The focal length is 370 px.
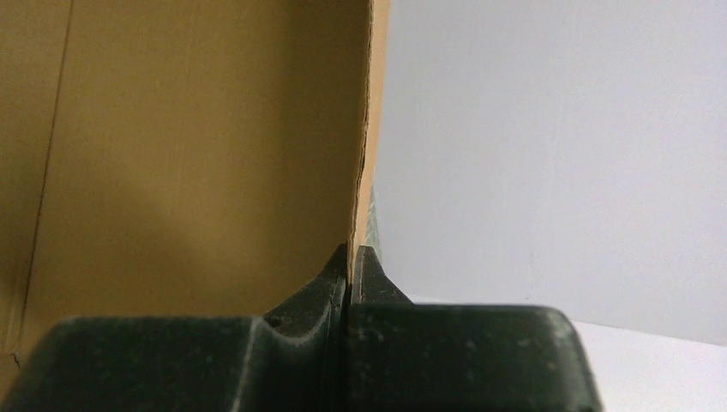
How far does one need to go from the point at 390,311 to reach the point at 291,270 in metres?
0.14

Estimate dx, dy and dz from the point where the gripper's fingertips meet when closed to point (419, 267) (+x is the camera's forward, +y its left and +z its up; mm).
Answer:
(598, -105, -108)

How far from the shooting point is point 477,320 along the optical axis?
3.3cm

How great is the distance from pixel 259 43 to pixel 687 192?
23.93 inches

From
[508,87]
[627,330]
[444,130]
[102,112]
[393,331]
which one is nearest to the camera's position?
[393,331]

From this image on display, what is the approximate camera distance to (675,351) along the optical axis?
0.61 m

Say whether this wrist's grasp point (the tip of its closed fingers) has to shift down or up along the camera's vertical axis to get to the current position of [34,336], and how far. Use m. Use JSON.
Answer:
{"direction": "down", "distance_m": 0.050}

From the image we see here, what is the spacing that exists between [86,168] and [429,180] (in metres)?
0.52

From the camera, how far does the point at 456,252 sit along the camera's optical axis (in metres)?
0.70

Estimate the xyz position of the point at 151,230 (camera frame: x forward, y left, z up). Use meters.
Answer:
(0.179, 0.106, -0.013)

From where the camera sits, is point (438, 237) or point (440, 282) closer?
point (438, 237)

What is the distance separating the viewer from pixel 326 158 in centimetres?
16.9

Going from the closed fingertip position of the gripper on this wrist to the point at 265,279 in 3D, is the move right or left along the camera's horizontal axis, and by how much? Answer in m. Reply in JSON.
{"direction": "left", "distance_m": 0.043}

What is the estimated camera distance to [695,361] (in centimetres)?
59.7

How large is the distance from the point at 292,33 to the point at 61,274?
0.552 ft

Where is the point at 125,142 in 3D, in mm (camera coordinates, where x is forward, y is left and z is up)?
(181, 120, 31)

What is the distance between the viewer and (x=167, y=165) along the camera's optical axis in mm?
178

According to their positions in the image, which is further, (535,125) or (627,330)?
(627,330)

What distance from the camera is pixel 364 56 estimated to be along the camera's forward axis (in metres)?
0.16

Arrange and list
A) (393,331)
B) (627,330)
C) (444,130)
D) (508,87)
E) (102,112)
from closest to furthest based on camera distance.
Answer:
(393,331)
(102,112)
(508,87)
(444,130)
(627,330)

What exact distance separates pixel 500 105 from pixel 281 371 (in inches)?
22.08

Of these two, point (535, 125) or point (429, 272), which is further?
point (429, 272)

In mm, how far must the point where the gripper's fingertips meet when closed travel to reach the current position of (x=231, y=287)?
67

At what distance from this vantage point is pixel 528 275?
673 millimetres

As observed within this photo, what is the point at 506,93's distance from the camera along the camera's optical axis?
530 mm

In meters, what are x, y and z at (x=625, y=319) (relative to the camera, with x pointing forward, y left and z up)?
(0.652, -0.451, -0.204)

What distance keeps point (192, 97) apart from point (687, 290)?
0.74 m
